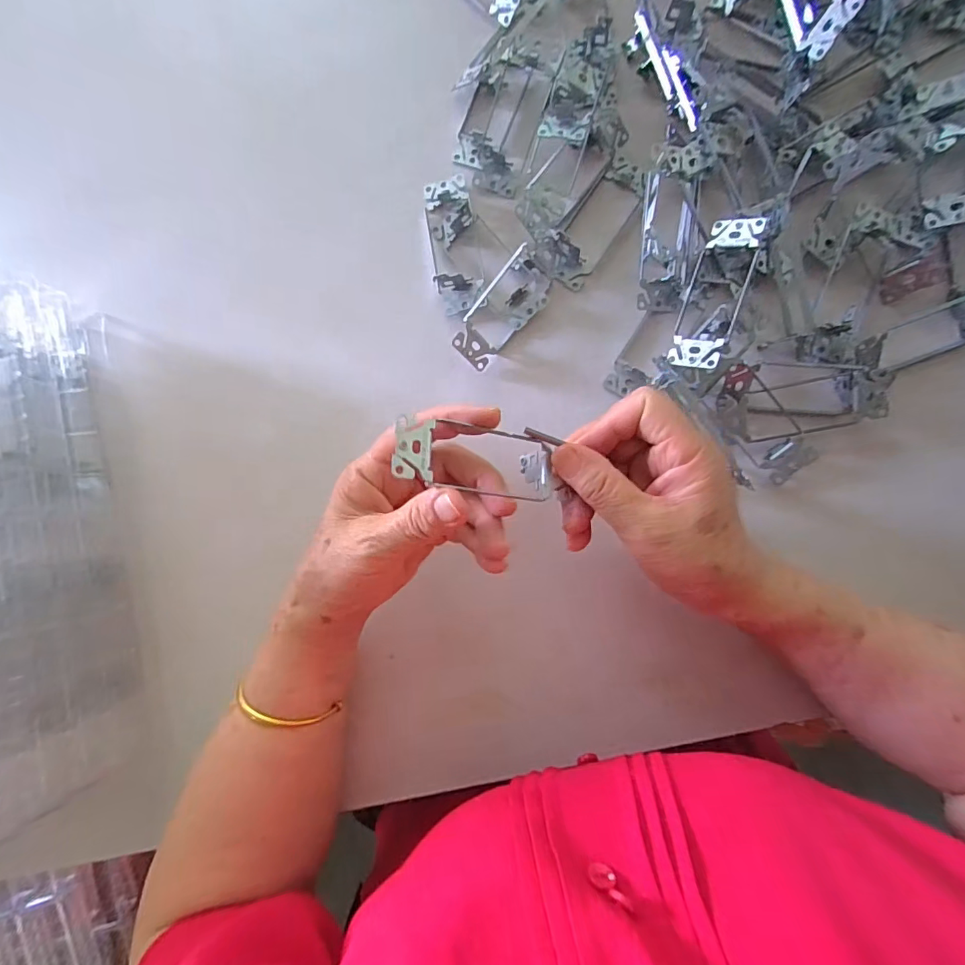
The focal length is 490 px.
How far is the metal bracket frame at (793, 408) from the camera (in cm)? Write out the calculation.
Opposite edges: (714, 402), (889, 402)
Real span ≈ 12.0 cm
Span in pixels = 889 − 714 = 175 px
Depth = focal length × real span / span in pixels = 490 × 12.0 / 175 = 33.6 cm
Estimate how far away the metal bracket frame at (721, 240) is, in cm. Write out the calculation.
Opposite edges: (743, 218), (689, 368)
Real span ≈ 11.0 cm
Span in pixels = √((743 − 689)² + (368 − 218)²) = 159 px
Depth = focal length × real span / span in pixels = 490 × 11.0 / 159 = 33.9 cm
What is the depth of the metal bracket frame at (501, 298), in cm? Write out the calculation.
Opposite edges: (539, 267), (459, 354)
Real span ≈ 8.6 cm
Span in pixels = √((539 − 459)² + (354 − 267)²) = 118 px
Depth = focal length × real span / span in pixels = 490 × 8.6 / 118 = 35.7 cm
